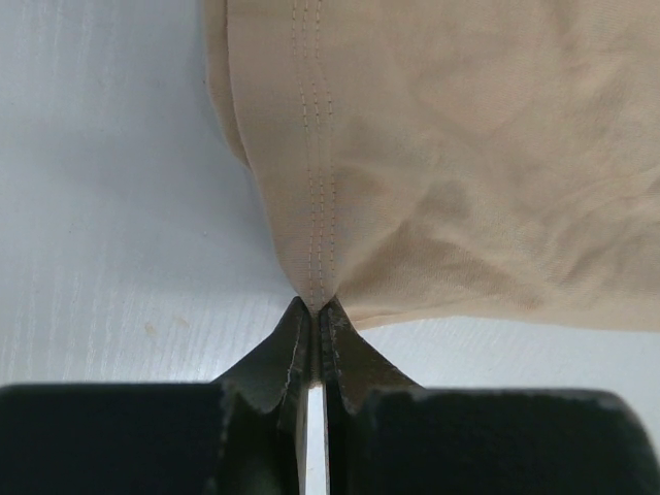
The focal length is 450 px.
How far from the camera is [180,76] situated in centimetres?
12.6

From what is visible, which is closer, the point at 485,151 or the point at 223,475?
the point at 223,475

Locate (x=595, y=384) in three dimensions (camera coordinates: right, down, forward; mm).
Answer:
(125, 65, 212)

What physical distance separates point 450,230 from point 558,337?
0.280 feet

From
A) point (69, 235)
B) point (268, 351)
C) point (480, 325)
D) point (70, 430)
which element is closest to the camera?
point (70, 430)

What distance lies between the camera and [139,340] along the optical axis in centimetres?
15.9

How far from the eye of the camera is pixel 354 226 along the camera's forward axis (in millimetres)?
145

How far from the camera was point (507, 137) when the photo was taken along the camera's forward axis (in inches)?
5.77

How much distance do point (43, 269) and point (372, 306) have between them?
4.31 inches

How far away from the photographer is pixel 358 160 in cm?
13.9

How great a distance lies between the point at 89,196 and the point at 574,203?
162mm

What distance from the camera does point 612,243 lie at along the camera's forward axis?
0.556 feet

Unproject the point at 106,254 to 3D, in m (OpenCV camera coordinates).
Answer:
(-0.072, 0.002, 0.143)

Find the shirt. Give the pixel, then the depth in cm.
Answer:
[521, 155], 15.0 cm

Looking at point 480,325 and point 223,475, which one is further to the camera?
point 480,325

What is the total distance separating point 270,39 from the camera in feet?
0.407

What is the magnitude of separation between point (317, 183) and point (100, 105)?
2.58 inches

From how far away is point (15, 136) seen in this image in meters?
0.124
